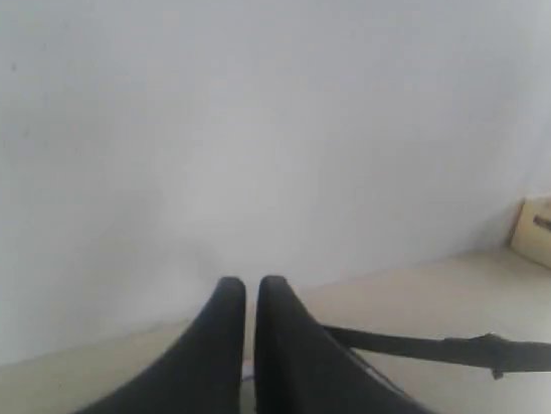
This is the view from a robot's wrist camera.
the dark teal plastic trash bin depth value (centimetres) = Not in frame
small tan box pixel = x=549, y=233
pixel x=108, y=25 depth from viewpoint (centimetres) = 47.1
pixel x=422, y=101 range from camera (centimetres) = 76.0
